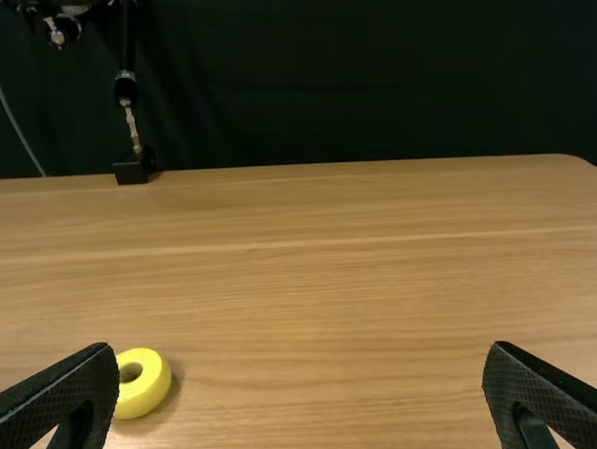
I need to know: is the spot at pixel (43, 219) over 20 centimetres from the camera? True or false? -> True.
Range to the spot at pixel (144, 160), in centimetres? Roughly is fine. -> 58
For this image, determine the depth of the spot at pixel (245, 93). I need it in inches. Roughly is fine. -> 26
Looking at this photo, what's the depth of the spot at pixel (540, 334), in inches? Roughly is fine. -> 12
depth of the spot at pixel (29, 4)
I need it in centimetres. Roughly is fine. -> 43
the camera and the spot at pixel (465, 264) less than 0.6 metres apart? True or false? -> True.
